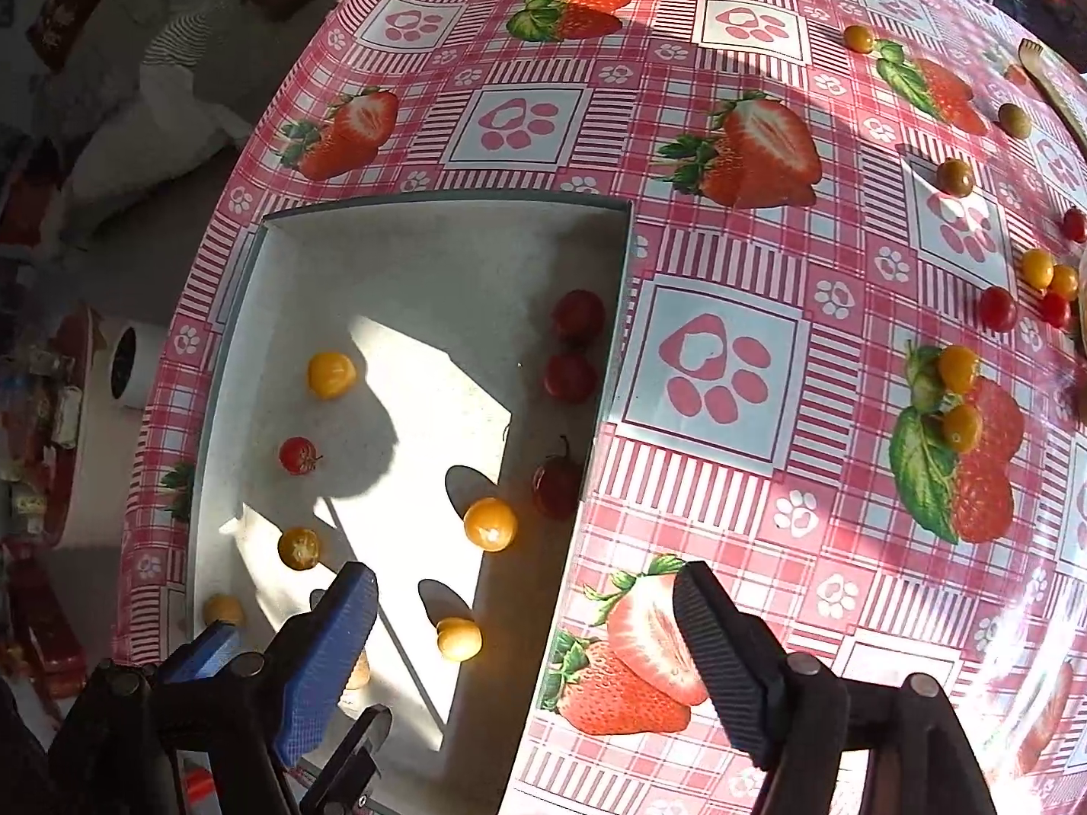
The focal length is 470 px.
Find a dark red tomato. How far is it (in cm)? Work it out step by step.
Position in the image: (580, 317)
Edge pixels: (558, 337), (598, 297)
Size in the image = √((598 − 558)² + (337 − 297)²) = 57 px
Physical size ≈ 2.3 cm
Distance = focal length × physical size / size in the image = 470 × 2.3 / 57 = 19.0 cm
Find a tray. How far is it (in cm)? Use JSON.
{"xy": [440, 289], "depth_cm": 21.8}
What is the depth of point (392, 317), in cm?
22.5
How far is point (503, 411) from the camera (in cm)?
20.3
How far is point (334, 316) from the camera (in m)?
0.24
